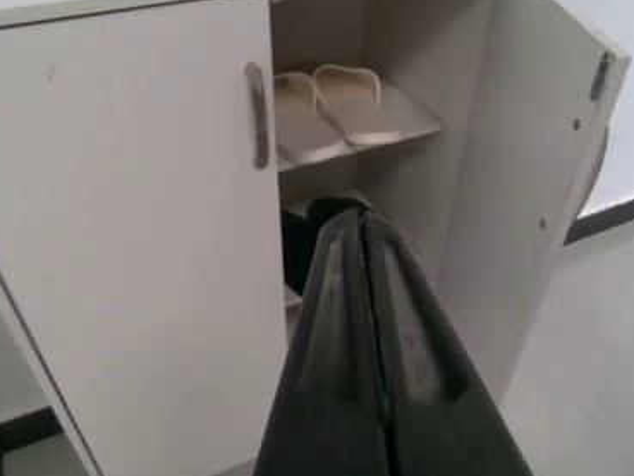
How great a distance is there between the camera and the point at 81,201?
1.528 ft

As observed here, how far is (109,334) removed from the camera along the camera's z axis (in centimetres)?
55.8

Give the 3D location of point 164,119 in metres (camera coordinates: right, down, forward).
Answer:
(-0.124, -0.096, 0.457)

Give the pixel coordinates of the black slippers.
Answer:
(303, 241)

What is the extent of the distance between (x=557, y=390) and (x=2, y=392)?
0.983 m

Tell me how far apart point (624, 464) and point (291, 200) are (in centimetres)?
74.6

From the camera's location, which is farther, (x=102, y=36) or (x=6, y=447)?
(x=6, y=447)

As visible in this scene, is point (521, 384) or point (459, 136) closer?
point (459, 136)

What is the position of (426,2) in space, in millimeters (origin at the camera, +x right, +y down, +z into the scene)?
(125, -267, 644)

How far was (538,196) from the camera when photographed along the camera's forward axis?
0.549 meters

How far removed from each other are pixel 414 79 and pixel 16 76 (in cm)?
46.7

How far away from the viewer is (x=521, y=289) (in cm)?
60.7

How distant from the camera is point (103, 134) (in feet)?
1.451

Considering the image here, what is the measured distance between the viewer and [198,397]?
26.52 inches

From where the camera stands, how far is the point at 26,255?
0.472 metres

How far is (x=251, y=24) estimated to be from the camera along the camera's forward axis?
446 millimetres

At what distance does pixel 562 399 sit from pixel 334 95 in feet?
2.456
